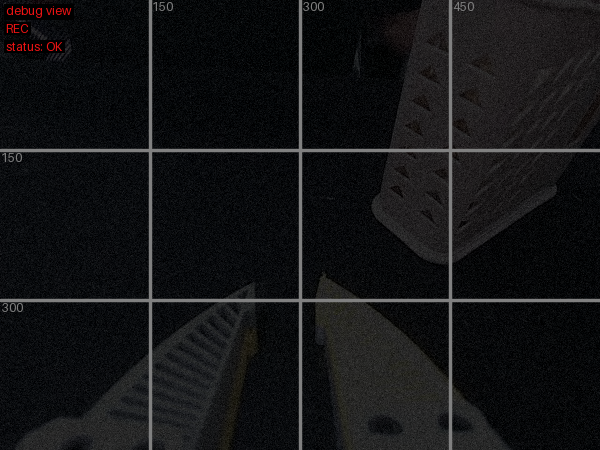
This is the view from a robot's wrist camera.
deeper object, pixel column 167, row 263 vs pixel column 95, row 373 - pixel column 167, row 263
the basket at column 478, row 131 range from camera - 19.2cm
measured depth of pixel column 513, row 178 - 23.6cm
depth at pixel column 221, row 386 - 8.9cm
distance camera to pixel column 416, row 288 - 25.5cm
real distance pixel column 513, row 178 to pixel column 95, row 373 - 24.1cm
